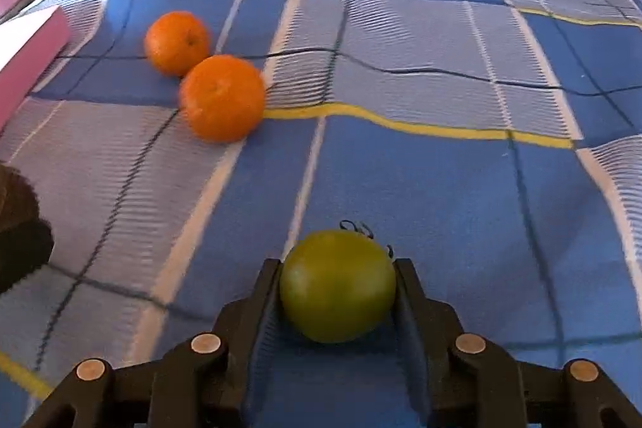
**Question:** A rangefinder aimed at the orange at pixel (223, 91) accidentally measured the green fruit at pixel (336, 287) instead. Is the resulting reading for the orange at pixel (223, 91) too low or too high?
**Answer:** too low

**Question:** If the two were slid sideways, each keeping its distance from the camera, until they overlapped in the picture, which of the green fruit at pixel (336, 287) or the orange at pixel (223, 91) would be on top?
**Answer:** the green fruit

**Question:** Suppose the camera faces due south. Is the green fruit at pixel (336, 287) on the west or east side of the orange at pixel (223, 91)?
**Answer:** west

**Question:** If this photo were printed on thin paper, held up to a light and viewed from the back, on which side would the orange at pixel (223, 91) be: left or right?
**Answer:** right

